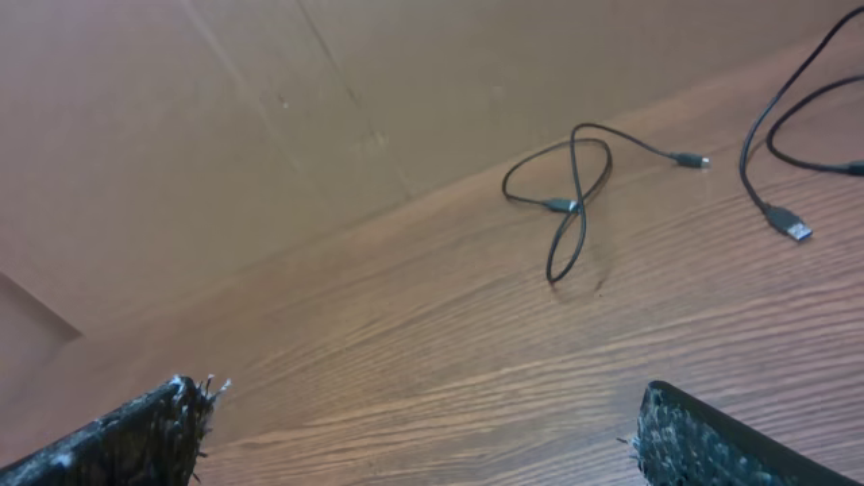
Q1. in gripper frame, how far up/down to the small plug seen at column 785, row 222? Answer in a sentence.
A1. The up/down move of the end effector in its own frame that lines it up with the small plug seen at column 785, row 222 is 6.7 cm down.

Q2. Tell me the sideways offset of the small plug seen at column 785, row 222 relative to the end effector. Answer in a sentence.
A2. The TCP must translate sideways to align with the small plug seen at column 785, row 222, by 30.0 cm to the right.

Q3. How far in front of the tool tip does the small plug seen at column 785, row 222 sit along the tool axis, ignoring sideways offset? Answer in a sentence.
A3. In the gripper's forward direction, the gap from the tips to the small plug seen at column 785, row 222 measures 27.1 cm.

